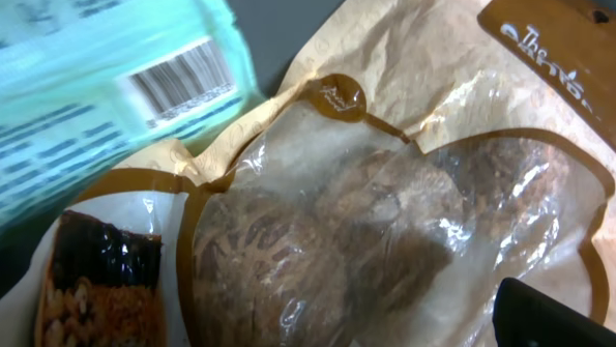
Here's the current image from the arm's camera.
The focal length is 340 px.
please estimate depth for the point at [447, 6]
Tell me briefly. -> Close to 115 mm.
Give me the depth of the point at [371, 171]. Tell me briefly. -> Roughly 102 mm from the viewpoint.
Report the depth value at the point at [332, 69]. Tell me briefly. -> 115 mm or so.
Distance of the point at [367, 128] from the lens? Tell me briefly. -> 108 mm.
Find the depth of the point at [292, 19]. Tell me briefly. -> About 121 mm from the camera.
